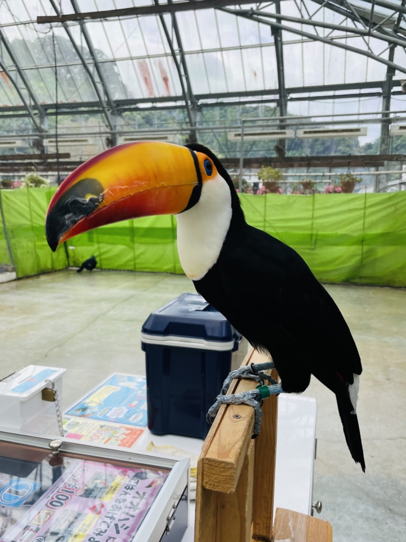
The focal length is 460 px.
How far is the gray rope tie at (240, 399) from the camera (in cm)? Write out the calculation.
Edge pixels: (210, 425), (273, 363)
True span ~ 19.6 cm
Span in pixels = sqrt((273 - 210)**2 + (425 - 363)**2) = 88 px
Distance = focal length * true span / span in pixels = 460 * 19.6 / 88 = 102.5 cm
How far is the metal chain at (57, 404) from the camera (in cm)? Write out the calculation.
Edge pixels: (48, 378), (64, 437)
True span ~ 23.3 cm
Span in pixels = sqrt((64 - 48)**2 + (437 - 378)**2) = 61 px
Distance = focal length * true span / span in pixels = 460 * 23.3 / 61 = 175.7 cm
